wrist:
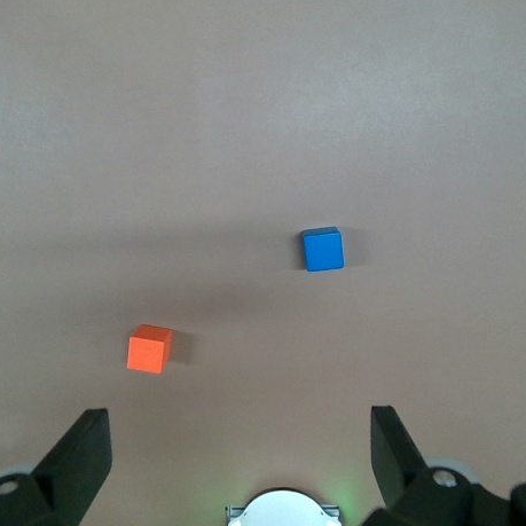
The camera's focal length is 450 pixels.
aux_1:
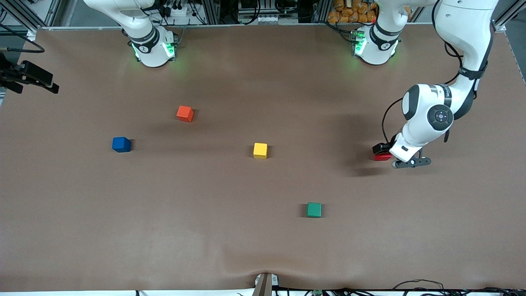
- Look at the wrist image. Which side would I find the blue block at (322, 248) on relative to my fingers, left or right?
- Right
